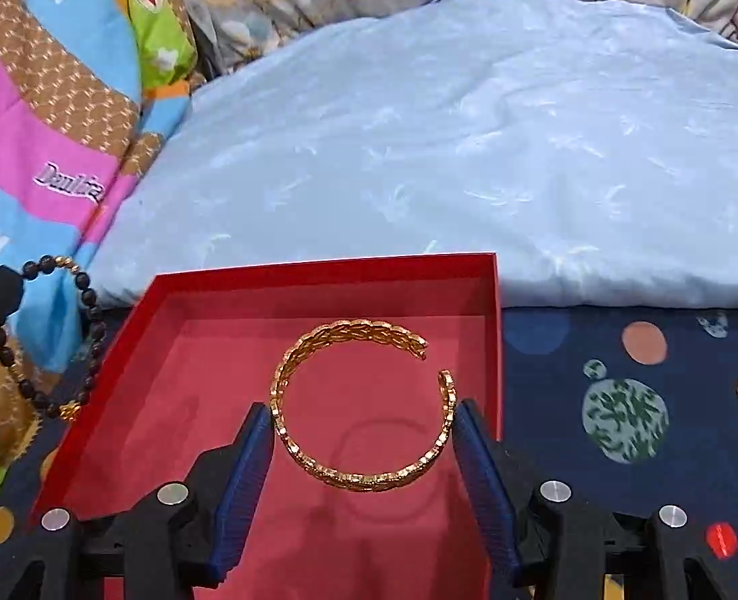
Distance of the dark planet-print bedspread at (664, 430) from the lens?
Options: 2.3 centimetres | 8.8 centimetres | 17.1 centimetres | 4.5 centimetres
17.1 centimetres
What is the distance between the camera and pixel (622, 465)?
Options: 16.6 centimetres | 44.7 centimetres | 27.2 centimetres
16.6 centimetres
Tell me which of the red tray at (495, 342) and the pale blue quilt at (495, 146) sits nearer to the lens.
Options: the pale blue quilt | the red tray
the red tray
Camera distance of pixel (378, 373)?
Options: 23.9 centimetres | 57.3 centimetres | 15.4 centimetres | 37.0 centimetres
23.9 centimetres
Work out how far pixel (274, 479) is from the camera's viewpoint.
Options: 20.6 centimetres | 10.5 centimetres | 5.3 centimetres
20.6 centimetres
So how far is the pale blue quilt at (495, 146) from the red tray at (495, 342)?
Options: 13.3 centimetres | 21.6 centimetres
21.6 centimetres
Determine whether pixel (192, 269) or pixel (651, 36) is closer to the camera.
Options: pixel (651, 36) | pixel (192, 269)
pixel (192, 269)
